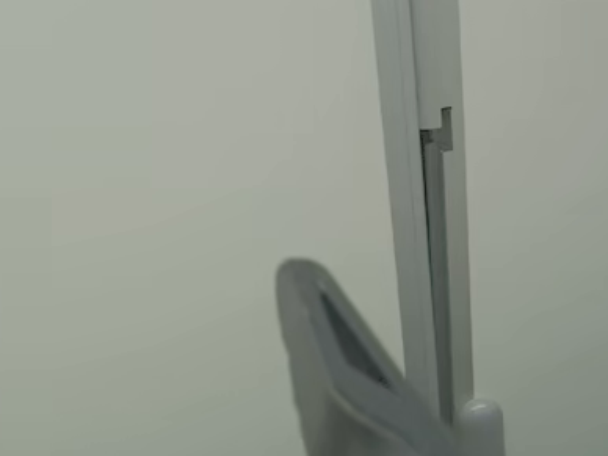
Which of pixel (93,193) and pixel (560,380) is at the front, depth-wise? Answer: pixel (93,193)
Find the distance between pixel (144,444) and the camera. I need it in m. Answer: 0.596
Could you estimate how far pixel (170,52) is from the camera, in m? Answer: 0.523
